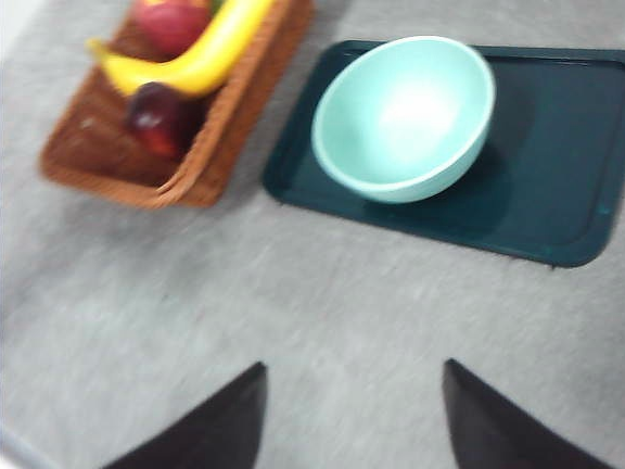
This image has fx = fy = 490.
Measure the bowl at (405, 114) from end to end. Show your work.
Actual size ~ 12.1 cm
Edge pixels: (364, 197), (444, 38)
Size in pixels = sqrt((444 - 364)**2 + (197 - 38)**2) = 178 px
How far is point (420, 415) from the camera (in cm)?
30.0
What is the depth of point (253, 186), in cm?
42.2
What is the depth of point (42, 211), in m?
0.514
